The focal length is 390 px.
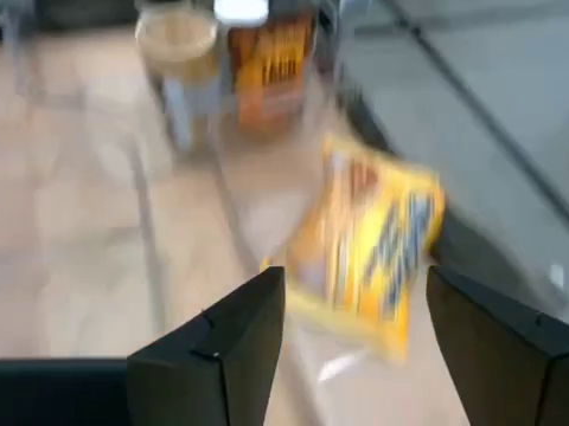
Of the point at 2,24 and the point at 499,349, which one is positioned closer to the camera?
the point at 499,349

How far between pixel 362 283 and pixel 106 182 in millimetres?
237

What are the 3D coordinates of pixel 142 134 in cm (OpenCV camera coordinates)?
(-13.3, -7.5, 37.3)

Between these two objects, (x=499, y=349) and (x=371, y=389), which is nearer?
(x=499, y=349)

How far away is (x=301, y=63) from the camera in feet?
1.069

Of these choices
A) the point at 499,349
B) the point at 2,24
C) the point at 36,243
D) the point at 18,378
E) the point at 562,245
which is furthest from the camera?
the point at 562,245

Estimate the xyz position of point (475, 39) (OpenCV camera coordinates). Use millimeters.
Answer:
(961, -872, 1815)

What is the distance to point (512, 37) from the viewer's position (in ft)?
6.072

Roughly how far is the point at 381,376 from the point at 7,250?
29.7cm

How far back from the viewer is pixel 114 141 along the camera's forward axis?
36.7cm

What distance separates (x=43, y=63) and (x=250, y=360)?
1.514 feet

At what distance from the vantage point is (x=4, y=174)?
0.345m

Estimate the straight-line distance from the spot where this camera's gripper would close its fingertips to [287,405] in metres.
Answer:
0.186

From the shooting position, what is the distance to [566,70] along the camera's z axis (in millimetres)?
1731

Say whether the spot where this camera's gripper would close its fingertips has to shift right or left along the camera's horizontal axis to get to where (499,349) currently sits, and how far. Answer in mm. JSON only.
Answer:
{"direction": "right", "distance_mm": 19}

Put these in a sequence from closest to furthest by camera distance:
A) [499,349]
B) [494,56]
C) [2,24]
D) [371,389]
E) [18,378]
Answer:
1. [18,378]
2. [499,349]
3. [371,389]
4. [2,24]
5. [494,56]

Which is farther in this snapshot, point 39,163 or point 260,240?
point 39,163

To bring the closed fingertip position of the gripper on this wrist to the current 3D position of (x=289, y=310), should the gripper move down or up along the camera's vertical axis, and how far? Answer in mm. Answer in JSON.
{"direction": "down", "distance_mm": 56}

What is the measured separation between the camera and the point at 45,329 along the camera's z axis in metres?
0.278

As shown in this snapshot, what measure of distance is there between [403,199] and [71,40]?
0.401 meters

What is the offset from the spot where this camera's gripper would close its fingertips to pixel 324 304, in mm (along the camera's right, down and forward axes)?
(8, 46, 159)

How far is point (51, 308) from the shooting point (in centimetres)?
28.6

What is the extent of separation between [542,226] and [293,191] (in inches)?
50.45

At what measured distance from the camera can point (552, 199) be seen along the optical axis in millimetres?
1318

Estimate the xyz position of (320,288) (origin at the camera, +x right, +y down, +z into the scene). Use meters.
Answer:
(0.026, 0.052, 0.264)

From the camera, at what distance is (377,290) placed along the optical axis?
9.96 inches

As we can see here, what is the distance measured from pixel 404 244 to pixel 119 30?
40.4cm
